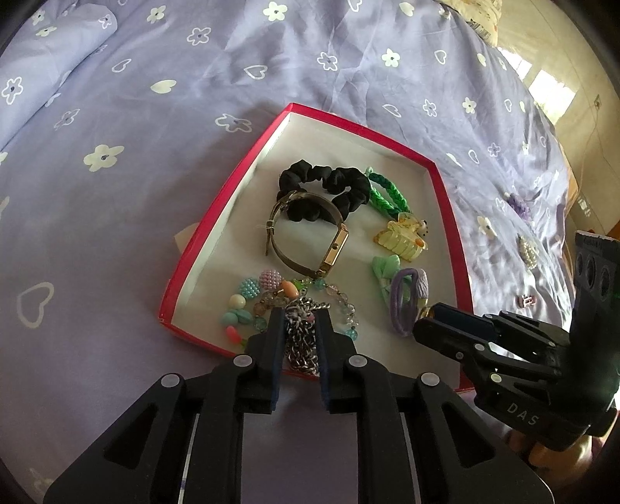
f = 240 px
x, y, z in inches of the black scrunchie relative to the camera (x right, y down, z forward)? [1.4, -2.7, 8.1]
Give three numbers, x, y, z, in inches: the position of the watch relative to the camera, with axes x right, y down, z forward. [1.1, -0.5, 6.2]
